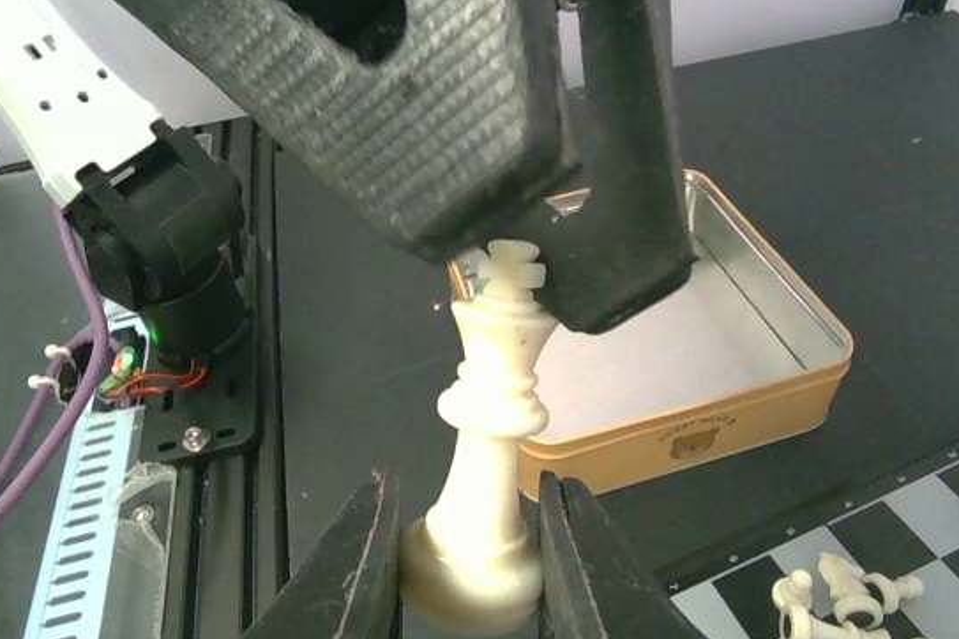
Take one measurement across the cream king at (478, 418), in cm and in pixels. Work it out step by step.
Physical size ≈ 4.6 cm
Endpoints: (467, 632), (488, 253)
Apparent size = √((488 - 467)² + (632 - 253)²) = 380 px
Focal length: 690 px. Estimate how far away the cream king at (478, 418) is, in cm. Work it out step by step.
Depth = focal length · physical size / apparent size = 690 · 4.6 / 380 = 8.4 cm
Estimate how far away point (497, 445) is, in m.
0.087
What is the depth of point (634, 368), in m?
0.419
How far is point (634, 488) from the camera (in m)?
0.363
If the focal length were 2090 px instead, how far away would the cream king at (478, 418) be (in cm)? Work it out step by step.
Depth = focal length · physical size / apparent size = 2090 · 4.6 / 380 = 25.3 cm
